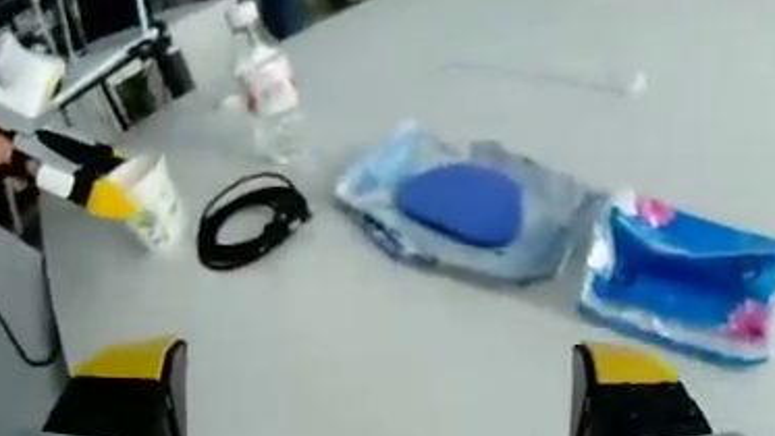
Which direction, right or left, would a robot push the small white cup to get it to the blue tissue pack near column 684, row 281?
Right
Keeping the blue tissue pack where it is, which way must the bottle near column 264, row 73 be moved to reach it, right or left?
Right
Image-space vertical direction needed to move the bottle onto the blue tissue pack: up or down?
Down
Imagine the robot picked up the bottle and placed it at the blue tissue pack. Would it have moved the object closer to the camera or farther from the camera?
Closer
In image coordinates, must the bottle move up or down to reach the small white cup?
Down
